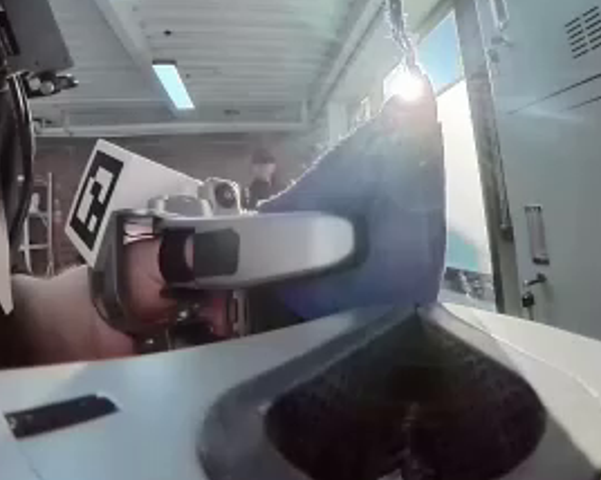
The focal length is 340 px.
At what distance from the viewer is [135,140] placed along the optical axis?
4.257 meters

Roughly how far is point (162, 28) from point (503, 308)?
3215mm

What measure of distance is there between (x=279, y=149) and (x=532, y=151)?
12.532 feet

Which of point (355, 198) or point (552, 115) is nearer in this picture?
point (355, 198)

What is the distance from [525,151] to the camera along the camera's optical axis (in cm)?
48.2

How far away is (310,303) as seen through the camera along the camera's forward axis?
16.4 cm

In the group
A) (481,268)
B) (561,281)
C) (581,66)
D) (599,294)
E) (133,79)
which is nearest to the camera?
(581,66)

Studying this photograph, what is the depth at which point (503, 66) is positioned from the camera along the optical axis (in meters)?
0.490

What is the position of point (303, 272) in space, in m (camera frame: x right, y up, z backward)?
(0.001, -0.014, -0.151)

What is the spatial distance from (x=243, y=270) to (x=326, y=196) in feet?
0.164

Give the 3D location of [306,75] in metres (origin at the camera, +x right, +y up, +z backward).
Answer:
(-0.020, 1.770, -3.502)

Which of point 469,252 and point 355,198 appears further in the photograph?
point 469,252

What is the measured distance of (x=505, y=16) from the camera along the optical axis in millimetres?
450

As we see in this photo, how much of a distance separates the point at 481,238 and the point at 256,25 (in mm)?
2412

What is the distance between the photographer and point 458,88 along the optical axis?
175.0 centimetres

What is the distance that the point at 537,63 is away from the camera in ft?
1.344

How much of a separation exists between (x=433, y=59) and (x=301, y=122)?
2.282m

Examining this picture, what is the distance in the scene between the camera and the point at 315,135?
4.045m

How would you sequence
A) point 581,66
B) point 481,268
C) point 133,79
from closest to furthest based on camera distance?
1. point 581,66
2. point 481,268
3. point 133,79

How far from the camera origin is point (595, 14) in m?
0.274

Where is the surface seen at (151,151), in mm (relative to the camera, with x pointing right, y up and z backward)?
(-1877, 997, -4253)

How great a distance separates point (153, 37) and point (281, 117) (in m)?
1.780
